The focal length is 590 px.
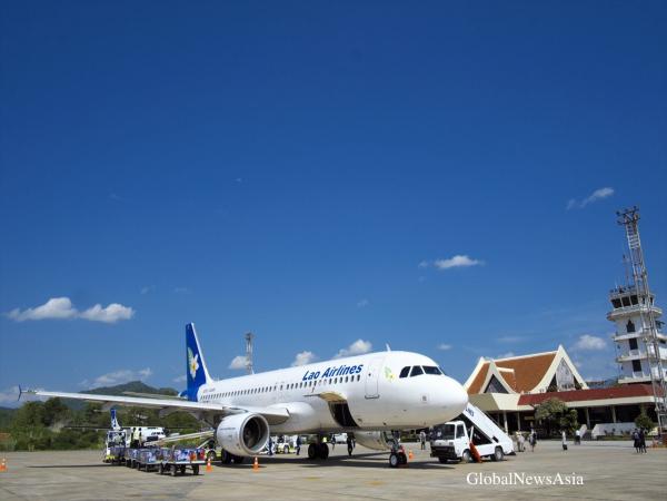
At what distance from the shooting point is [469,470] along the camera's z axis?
67.9 feet

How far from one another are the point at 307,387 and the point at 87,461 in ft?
60.8

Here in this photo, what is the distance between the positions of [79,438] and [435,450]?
65.8m

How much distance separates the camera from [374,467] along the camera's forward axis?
76.6 ft

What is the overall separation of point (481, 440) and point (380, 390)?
7.93m

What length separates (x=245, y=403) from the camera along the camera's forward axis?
31.9m

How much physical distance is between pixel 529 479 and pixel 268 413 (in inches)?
494

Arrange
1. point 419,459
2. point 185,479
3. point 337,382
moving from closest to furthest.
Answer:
1. point 185,479
2. point 337,382
3. point 419,459

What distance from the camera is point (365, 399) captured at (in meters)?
23.0

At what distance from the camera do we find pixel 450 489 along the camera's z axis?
14.9 meters

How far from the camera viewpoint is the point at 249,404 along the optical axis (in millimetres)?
31484

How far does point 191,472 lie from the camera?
2369 cm

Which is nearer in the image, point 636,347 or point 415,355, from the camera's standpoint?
point 415,355

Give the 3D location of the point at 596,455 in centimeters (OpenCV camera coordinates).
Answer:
(1299, 1014, 2909)

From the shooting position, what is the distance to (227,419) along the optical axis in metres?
26.2

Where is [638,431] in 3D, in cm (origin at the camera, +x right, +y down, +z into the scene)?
(1624, 961, 3133)

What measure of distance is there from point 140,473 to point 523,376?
54.9 m

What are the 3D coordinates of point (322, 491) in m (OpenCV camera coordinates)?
(-0.27, 6.18, 15.12)

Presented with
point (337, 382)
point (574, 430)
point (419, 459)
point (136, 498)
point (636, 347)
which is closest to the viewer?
point (136, 498)

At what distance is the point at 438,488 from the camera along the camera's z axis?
49.6 ft

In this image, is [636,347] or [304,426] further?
[636,347]

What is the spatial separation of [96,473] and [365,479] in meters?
12.4

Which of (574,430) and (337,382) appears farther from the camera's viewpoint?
(574,430)
